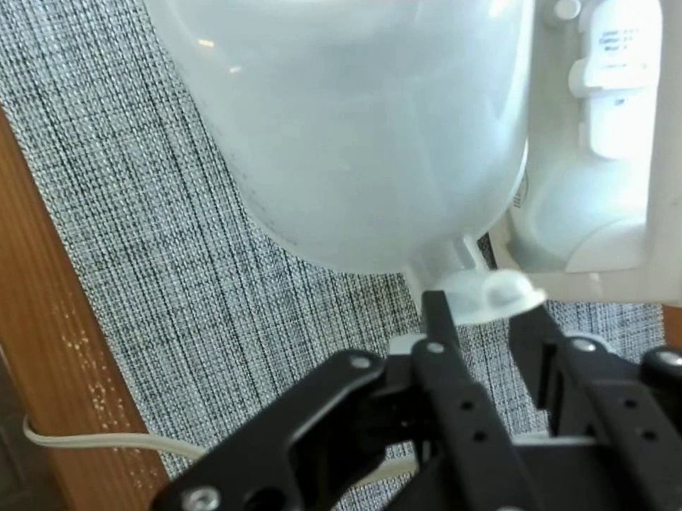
### Which is more close to camera, the spot at pixel <31, 186> or the handle at <491, 293>? Tell me briefly.
Pretty sure it's the handle at <491, 293>.

### Which is the far one, the spot at pixel <458, 184> or the spot at pixel <104, 424>? Tell me briefly.
The spot at pixel <104, 424>, it's more distant.

### Which of the spot at pixel <9, 381> and the spot at pixel <457, 231> is at the front, depth-wise? Tell me briefly.
The spot at pixel <457, 231>.

### Report the depth value at the spot at pixel <291, 213>. Tell me briefly.
The spot at pixel <291, 213> sits about 17.4 cm away.

### How far off is the handle at <491, 293> from the spot at pixel <457, 231>? Tell me briefly.
That's roughly 2.7 cm.

### How far does the camera sit from the spot at pixel <61, 380>? Tell me briefly.
Close to 29.3 cm.

### What distance is there between the spot at pixel <458, 184> and the spot at pixel <104, 424>? Tell me briefly.
That's roughly 24.7 cm.

